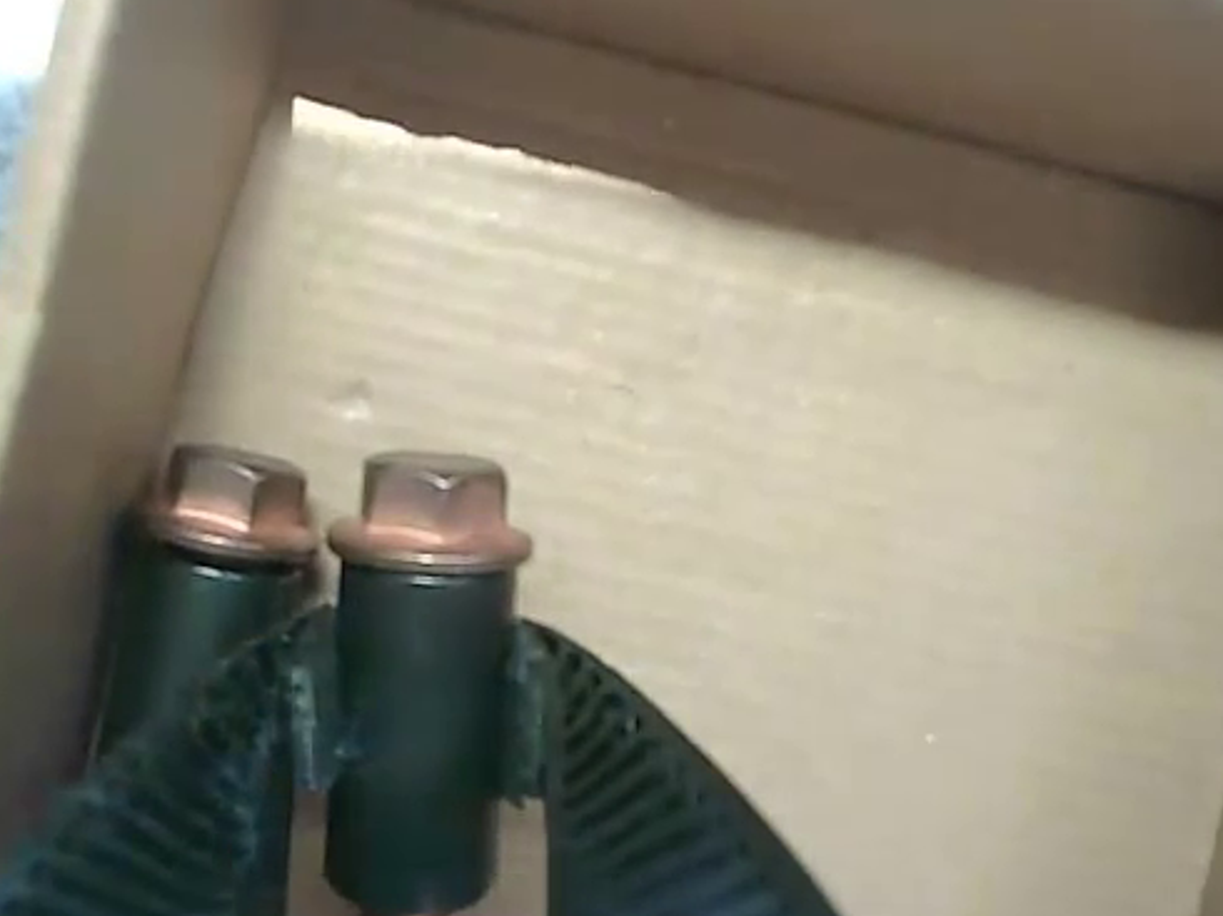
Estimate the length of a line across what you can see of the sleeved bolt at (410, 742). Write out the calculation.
Actual span ≈ 1.8 cm
Endpoints: (337, 741), (507, 744)
Apparent span = √((507 - 337)² + (744 - 741)²) = 170 px
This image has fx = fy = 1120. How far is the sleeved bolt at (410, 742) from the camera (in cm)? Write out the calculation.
Depth = focal length × actual span / apparent span = 1120 × 1.8 / 170 = 11.9 cm
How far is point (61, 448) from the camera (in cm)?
9.9
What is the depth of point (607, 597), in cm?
14.3
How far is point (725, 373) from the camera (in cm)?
14.4
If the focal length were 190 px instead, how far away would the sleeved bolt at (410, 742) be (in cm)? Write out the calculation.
Depth = focal length × actual span / apparent span = 190 × 1.8 / 170 = 2.0 cm
